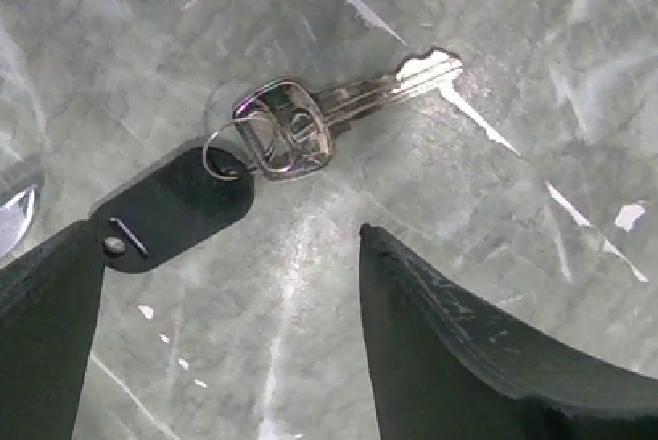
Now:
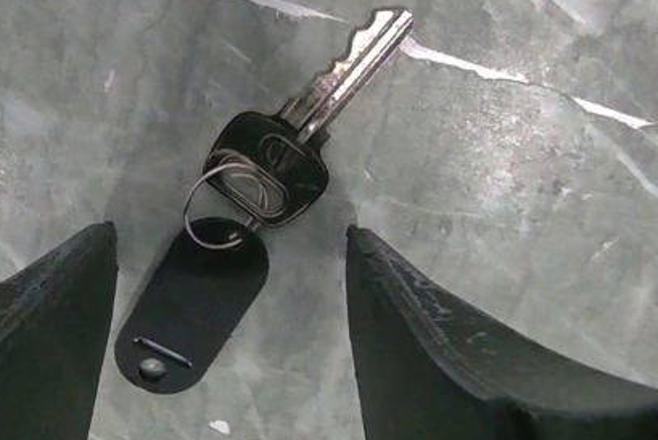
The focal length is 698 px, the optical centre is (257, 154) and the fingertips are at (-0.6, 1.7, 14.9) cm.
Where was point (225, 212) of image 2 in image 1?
[236, 151]
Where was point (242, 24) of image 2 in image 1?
[323, 9]
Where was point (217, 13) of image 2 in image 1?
out of view
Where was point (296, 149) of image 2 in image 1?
[318, 127]
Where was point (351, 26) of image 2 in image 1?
[409, 51]
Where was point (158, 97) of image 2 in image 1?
[225, 35]
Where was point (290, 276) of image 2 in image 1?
[261, 220]
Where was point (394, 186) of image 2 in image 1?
[378, 187]
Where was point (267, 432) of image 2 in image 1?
[182, 330]
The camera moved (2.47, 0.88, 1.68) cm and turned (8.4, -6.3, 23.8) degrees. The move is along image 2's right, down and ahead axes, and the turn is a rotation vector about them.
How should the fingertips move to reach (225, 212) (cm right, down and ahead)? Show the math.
In image 1: (236, 151)
Lens distortion: small
Without the rotation = (236, 151) rotated by (-8.4, 6.3, -23.8) degrees = (333, 244)
Parallax in x = 333 - 225 = 108 px
Pixels from centre = 333 - 257 = 76 px
Depth = (focal length * move right - pixels from centre * move ahead) / parallax = (698 * 2.47 - 76 * 1.68) / 108 = (1724.06 - 127.68) / 108 = 1596.38 / 108 = 14.8 cm
Right of the camera = (x - centre x) * depth / focal length = (225 - 257) * 14.8 / 698 = -0.7 cm
Down from the camera = (y - centre y) * depth / focal length = (212 - 154) * 14.8 / 698 = 1.2 cm
From the fingertips = (right, down, depth) - fingertips = (-0.7, 1.2, 14.8) - (-0.6, 1.7, 14.9) = (-0.1, -0.5, -0.1) cm
Between the fingers? yes
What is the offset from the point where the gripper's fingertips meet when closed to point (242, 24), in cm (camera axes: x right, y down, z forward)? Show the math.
In image 1: (323, 9)
Lens distortion: small
Without the rotation = (323, 9) rotated by (-8.4, 6.3, -23.8) degrees = (354, 80)
Parallax in x = 354 - 242 = 112 px
Pixels from centre = 354 - 257 = 97 px
Depth = (focal length * move right - pixels from centre * move ahead) / parallax = (698 * 2.47 - 97 * 1.68) / 112 = (1724.06 - 162.96) / 112 = 1561.1 / 112 = 13.9 cm
Right of the camera = (x - centre x) * depth / focal length = (242 - 257) * 13.9 / 698 = -0.3 cm
Down from the camera = (y - centre y) * depth / focal length = (24 - 154) * 13.9 / 698 = -2.6 cm
From the fingertips = (right, down, depth) - fingertips = (-0.3, -2.6, 13.9) - (-0.6, 1.7, 14.9) = (0.3, -4.3, -1.0) cm
Between the fingers? no
